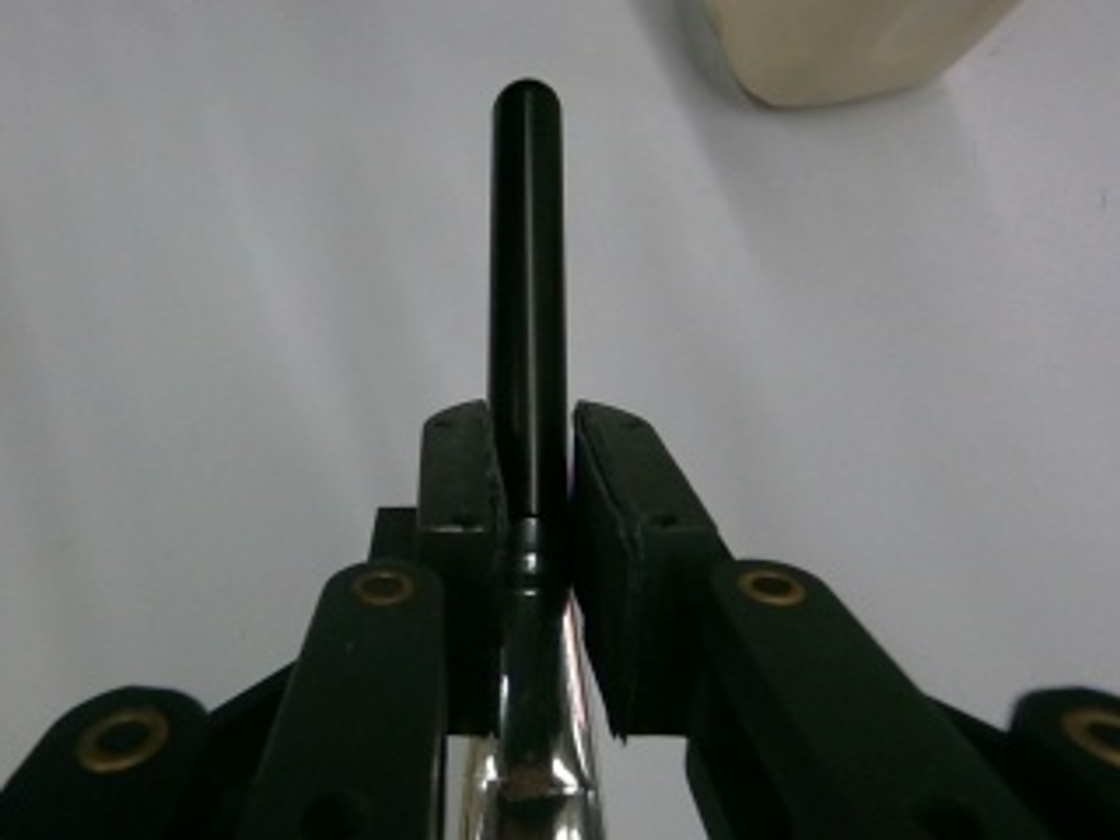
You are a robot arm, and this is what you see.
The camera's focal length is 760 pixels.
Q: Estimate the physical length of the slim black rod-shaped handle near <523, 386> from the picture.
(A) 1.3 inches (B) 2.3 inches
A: (B) 2.3 inches
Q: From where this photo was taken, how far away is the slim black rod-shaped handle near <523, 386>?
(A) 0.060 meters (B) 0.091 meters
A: (B) 0.091 meters
